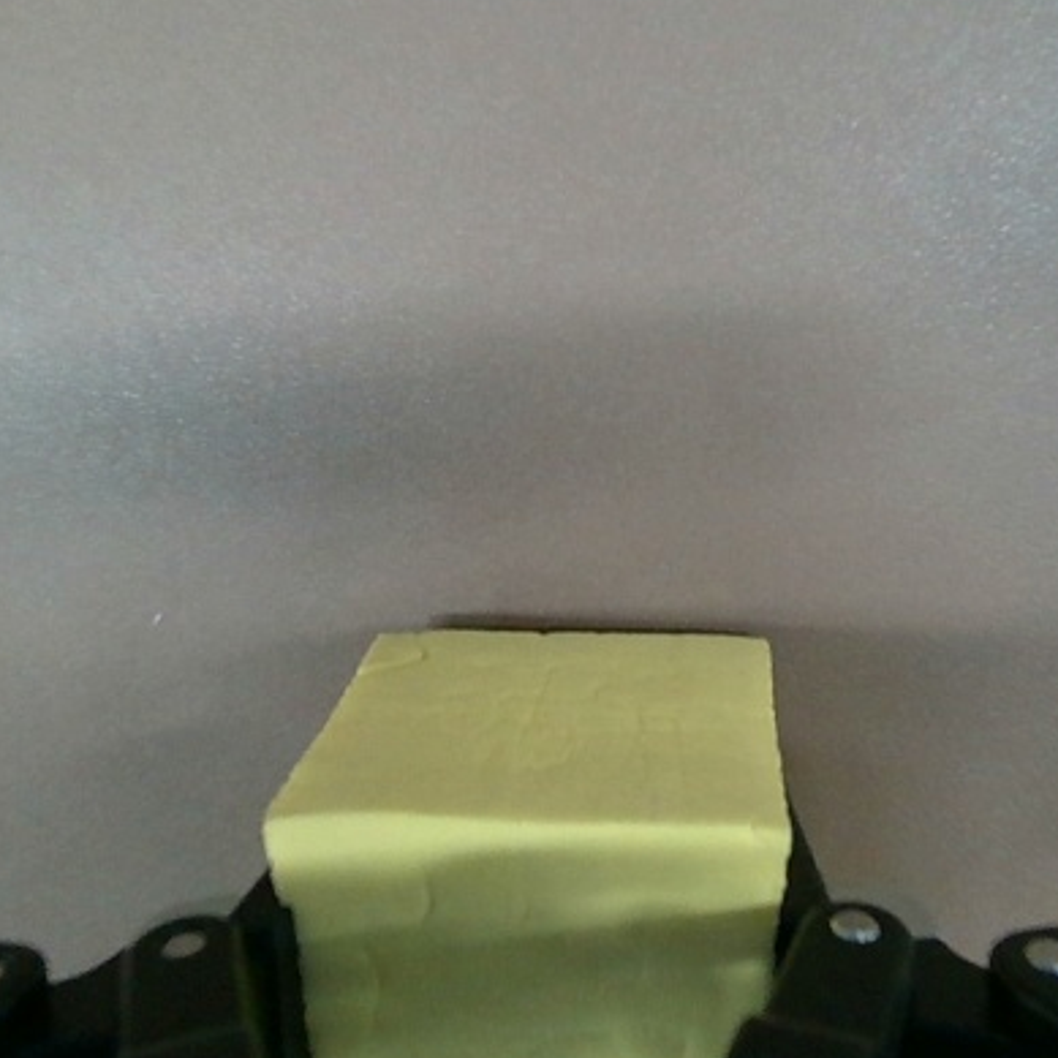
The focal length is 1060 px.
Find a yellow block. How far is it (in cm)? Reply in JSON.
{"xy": [526, 841], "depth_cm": 11.4}
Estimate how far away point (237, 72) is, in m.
0.172
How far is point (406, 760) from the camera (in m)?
0.127
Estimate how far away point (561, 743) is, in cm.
13.2
